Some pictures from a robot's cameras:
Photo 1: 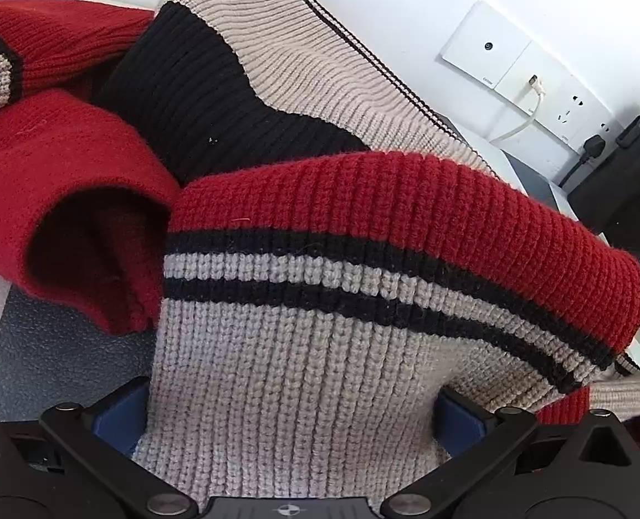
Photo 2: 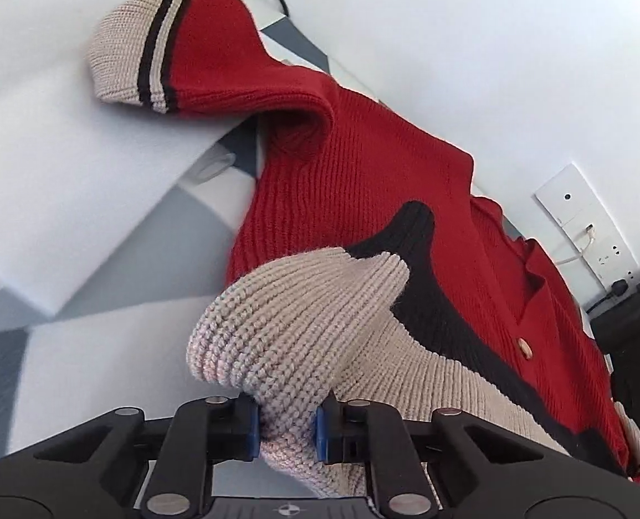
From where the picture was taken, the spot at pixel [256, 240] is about nine inches away.
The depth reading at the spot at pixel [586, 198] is twenty-three inches.
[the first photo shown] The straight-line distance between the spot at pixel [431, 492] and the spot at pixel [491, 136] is twenty-one inches.
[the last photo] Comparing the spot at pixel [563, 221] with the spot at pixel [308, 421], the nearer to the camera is the spot at pixel [308, 421].
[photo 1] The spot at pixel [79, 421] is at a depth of three inches.
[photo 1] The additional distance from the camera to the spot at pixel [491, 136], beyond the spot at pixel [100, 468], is seventeen inches.
